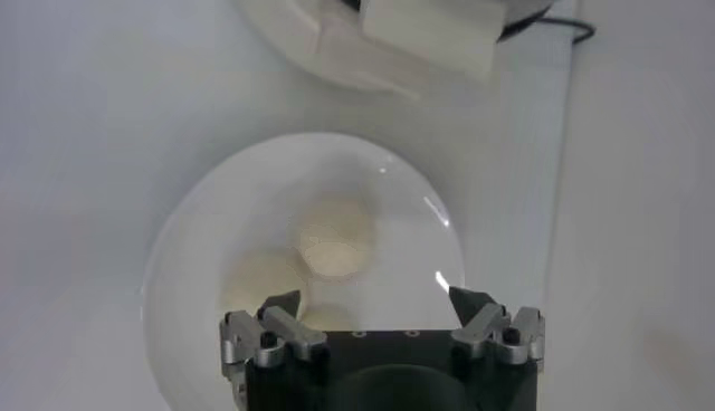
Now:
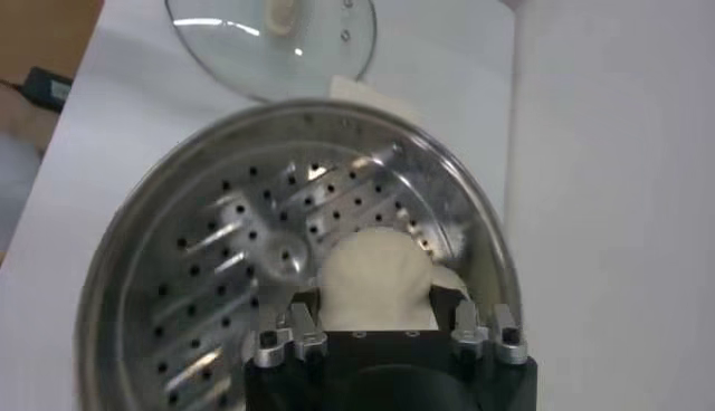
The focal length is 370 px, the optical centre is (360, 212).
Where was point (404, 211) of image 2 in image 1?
out of view
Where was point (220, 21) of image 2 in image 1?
out of view
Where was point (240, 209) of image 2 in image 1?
out of view
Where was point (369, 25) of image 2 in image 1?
out of view
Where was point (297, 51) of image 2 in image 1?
out of view
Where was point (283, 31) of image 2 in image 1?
out of view
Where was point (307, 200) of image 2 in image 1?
out of view
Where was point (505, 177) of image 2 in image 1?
out of view
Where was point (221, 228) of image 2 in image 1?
out of view
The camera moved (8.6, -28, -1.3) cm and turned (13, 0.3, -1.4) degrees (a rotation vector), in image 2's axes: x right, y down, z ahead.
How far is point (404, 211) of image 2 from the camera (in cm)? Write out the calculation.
Same point in image 1: out of view, so can't triangulate
Depth: about 35.3 cm
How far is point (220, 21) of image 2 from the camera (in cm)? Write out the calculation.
Same point in image 1: out of view, so can't triangulate
Depth: about 47.3 cm
